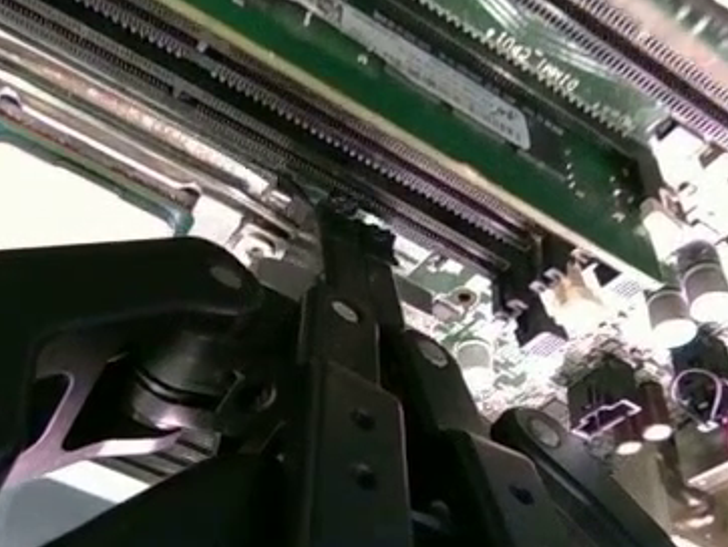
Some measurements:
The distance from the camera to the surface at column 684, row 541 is 181 mm.
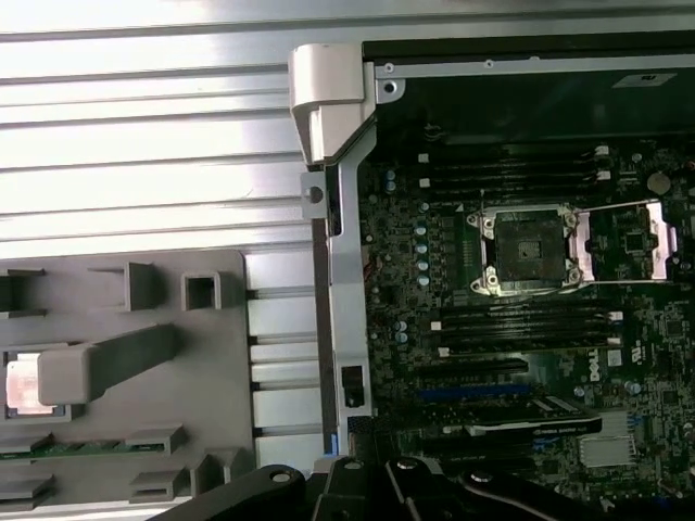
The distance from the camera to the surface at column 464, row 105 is 265 mm.
